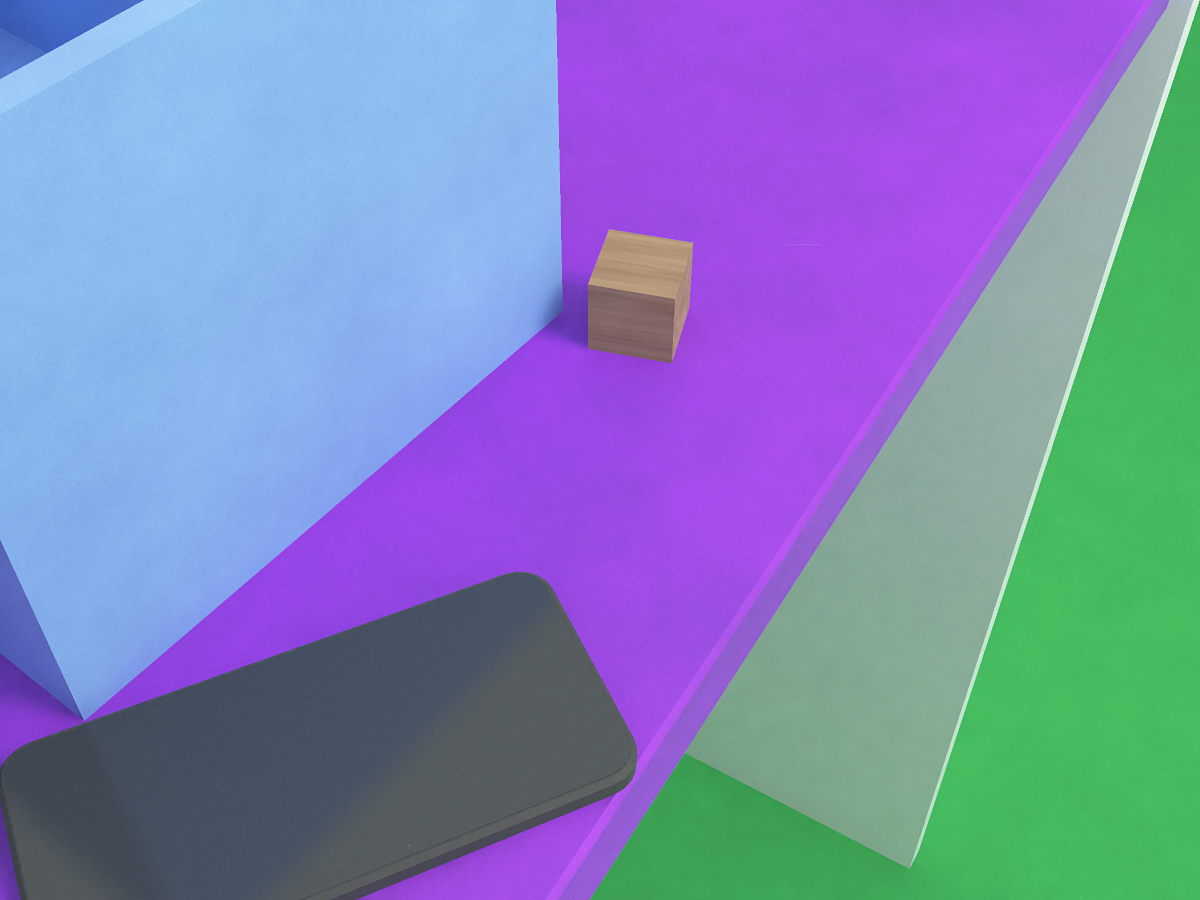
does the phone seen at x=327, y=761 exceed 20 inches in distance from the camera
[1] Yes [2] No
2
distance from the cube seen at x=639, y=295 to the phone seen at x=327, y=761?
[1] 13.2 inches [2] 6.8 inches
2
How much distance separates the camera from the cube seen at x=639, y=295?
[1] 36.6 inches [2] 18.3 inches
2
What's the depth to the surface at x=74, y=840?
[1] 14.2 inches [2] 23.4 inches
1
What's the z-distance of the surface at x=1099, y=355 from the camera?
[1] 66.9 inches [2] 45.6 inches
1
